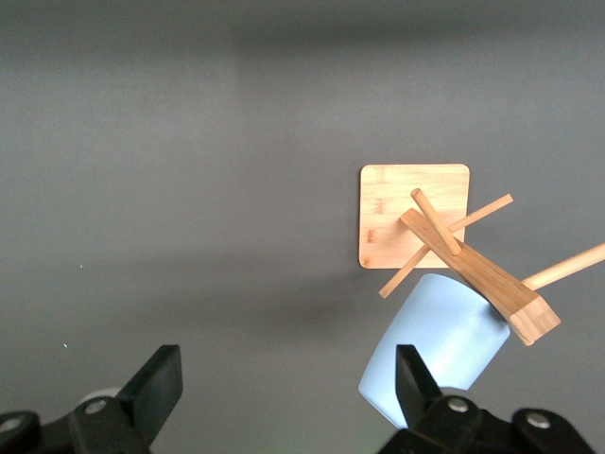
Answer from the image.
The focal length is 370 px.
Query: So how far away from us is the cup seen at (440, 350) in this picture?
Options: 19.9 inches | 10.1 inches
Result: 10.1 inches
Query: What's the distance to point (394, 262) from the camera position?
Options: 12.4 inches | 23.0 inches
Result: 23.0 inches
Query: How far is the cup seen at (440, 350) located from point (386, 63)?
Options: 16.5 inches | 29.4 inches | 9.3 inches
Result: 16.5 inches
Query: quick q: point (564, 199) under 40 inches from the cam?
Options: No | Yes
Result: Yes
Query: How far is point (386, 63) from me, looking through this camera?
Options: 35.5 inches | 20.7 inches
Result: 20.7 inches
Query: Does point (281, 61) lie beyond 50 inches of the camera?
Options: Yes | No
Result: No
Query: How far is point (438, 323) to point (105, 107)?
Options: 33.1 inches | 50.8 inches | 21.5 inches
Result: 21.5 inches
